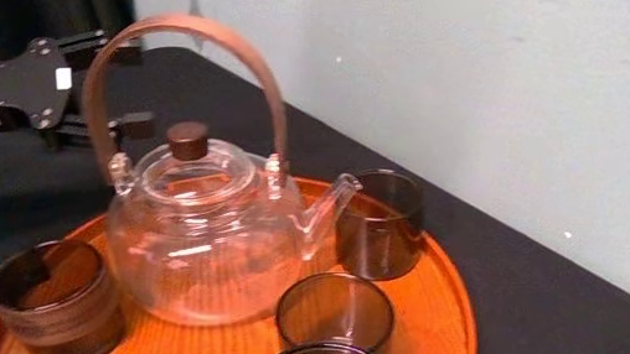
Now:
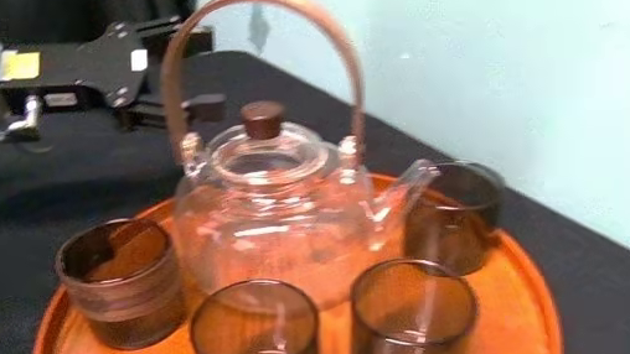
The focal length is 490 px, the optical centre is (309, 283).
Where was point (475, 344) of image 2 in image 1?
[401, 347]
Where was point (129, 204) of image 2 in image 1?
[65, 217]
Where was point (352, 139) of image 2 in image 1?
[276, 157]
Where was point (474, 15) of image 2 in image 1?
[398, 23]
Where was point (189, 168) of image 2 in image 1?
[119, 188]
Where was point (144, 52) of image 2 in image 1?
[68, 70]
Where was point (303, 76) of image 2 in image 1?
[241, 75]
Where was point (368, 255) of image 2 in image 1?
[301, 263]
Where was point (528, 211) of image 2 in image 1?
[455, 211]
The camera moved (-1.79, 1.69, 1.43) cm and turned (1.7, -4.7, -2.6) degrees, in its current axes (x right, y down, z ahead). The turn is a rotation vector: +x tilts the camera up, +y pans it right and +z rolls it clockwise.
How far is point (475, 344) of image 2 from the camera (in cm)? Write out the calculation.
Same point in image 1: (401, 347)
Lens distortion: small
Corrected for the turn = (401, 347) rotated by (-1.7, 4.7, 2.6) degrees = (440, 368)
Shift in x = 440 - 475 = -35 px
Pixels from centre = 440 - 309 = 131 px
Depth = (focal length * move right - pixels from centre * move ahead) / shift = (490 * (-1.79) - 131 * 1.43) / (-35) = (-877.1 - 187.33) / (-35) = -1064.43 / (-35) = 30.4 cm
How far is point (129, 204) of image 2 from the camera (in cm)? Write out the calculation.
Same point in image 1: (65, 217)
Lens distortion: small
Corrected for the turn = (65, 217) rotated by (-1.7, 4.7, 2.6) degrees = (117, 224)
Shift in y = 224 - 204 = 20 px
Pixels from centre = 224 - 283 = -59 px
Depth = (focal length * move down - pixels from centre * move ahead) / shift = (490 * 1.69 - (-59) * 1.43) / 20 = (828.1 - (-84.37)) / 20 = 912.47 / 20 = 45.6 cm
